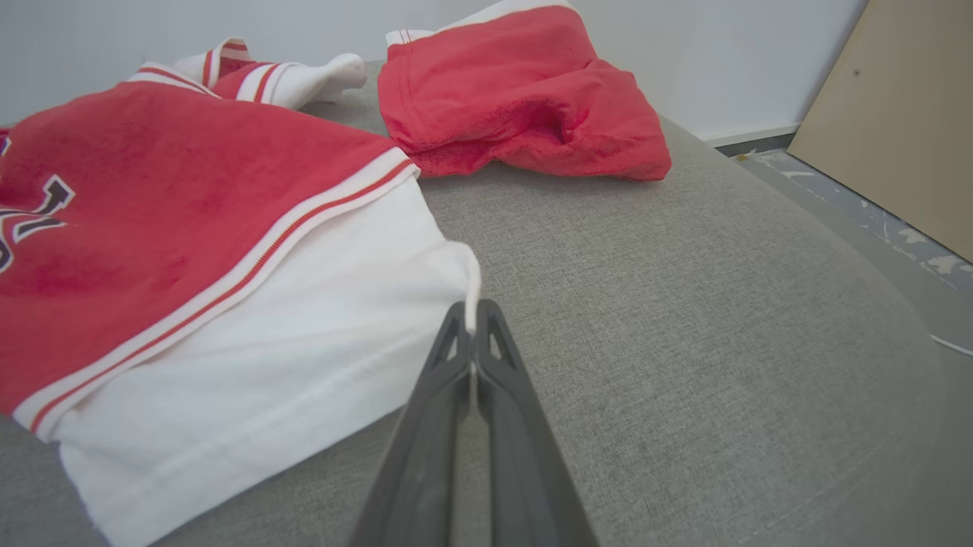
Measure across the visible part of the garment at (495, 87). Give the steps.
True size ≈ 14.9 cm
Opposite edges: (378, 85), (640, 91)
Size in the image = √((640 - 378)² + (91 - 85)²) = 262 px
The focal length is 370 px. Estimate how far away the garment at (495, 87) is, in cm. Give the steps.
Distance = focal length × true size / size in the image = 370 × 14.9 / 262 = 21.0 cm
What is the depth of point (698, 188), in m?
0.215
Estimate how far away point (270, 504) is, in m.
0.112
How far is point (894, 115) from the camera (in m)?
0.687
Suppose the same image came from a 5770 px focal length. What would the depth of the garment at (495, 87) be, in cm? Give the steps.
Distance = focal length × true size / size in the image = 5770 × 14.9 / 262 = 328.1 cm
